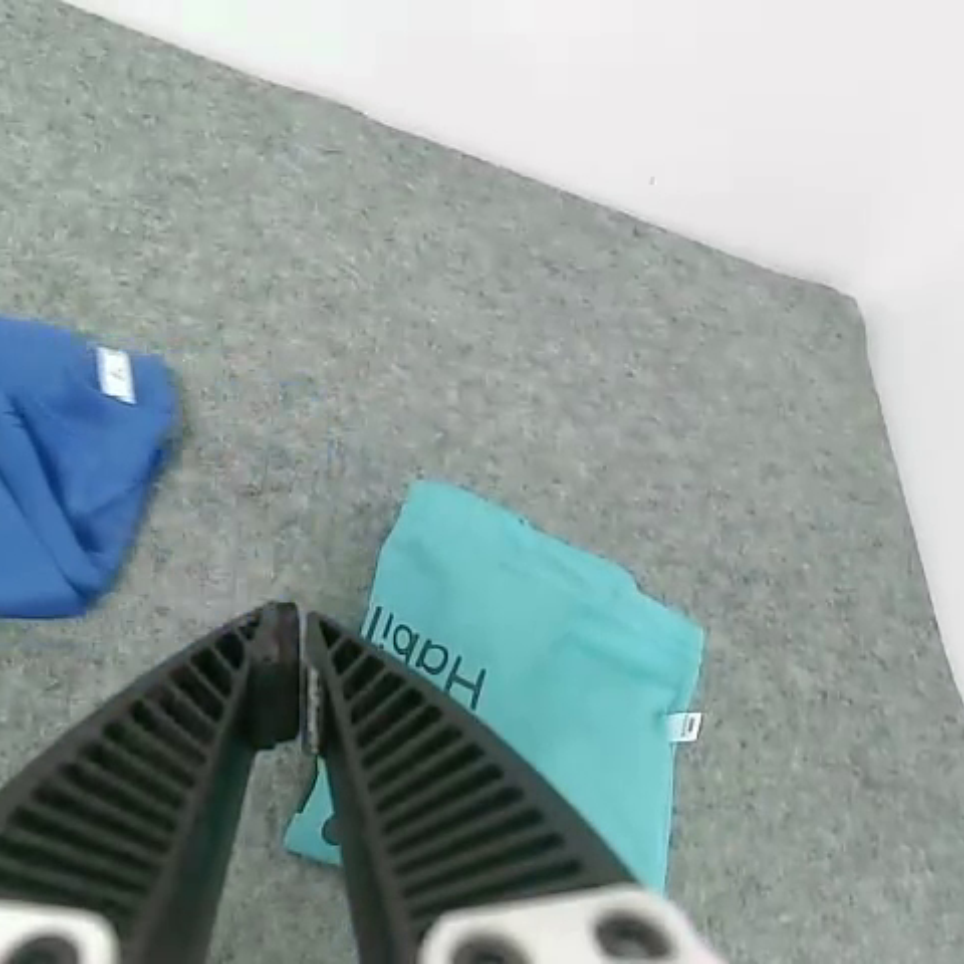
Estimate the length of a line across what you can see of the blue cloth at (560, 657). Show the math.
True size ≈ 15.4 cm
Edges: (400, 516), (673, 758)
Size in pixels = √((673 − 400)² + (758 − 516)²) = 365 px
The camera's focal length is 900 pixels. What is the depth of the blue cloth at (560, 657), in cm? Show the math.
Distance from the camera = focal length × true size ÷ size in pixels = 900 × 15.4 ÷ 365 = 38.0 cm
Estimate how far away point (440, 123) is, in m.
0.546
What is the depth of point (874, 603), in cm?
52.4
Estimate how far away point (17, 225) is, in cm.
41.4
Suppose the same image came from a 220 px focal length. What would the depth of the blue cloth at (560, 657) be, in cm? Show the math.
Distance from the camera = focal length × true size ÷ size in pixels = 220 × 15.4 ÷ 365 = 9.3 cm
